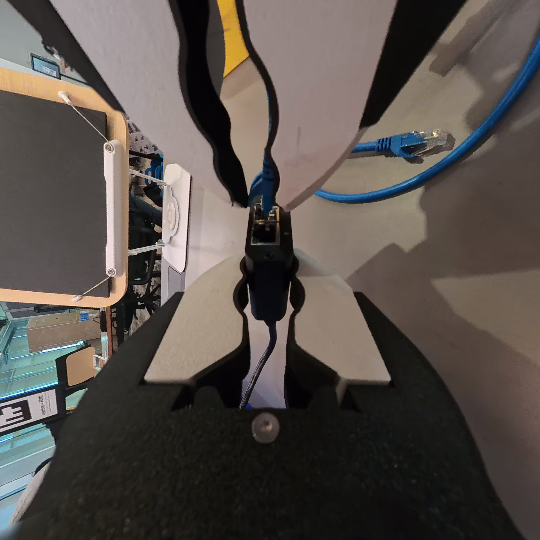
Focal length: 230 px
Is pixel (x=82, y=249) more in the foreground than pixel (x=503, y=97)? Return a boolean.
False
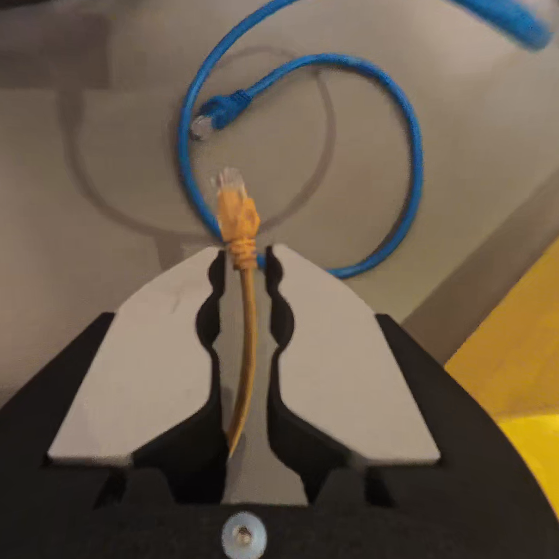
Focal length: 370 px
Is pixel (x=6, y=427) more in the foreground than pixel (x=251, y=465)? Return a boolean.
True
